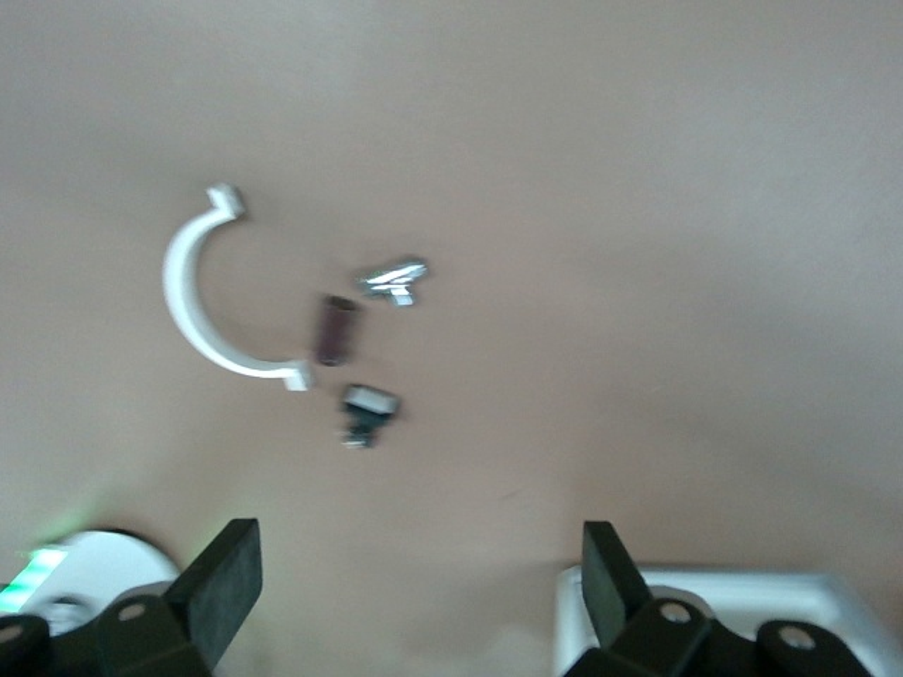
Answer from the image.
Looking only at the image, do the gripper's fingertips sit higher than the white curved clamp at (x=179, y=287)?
No.
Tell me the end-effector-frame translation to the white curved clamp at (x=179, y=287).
Left 246mm / up 85mm / forward 347mm.
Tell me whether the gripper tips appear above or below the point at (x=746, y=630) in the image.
Above.
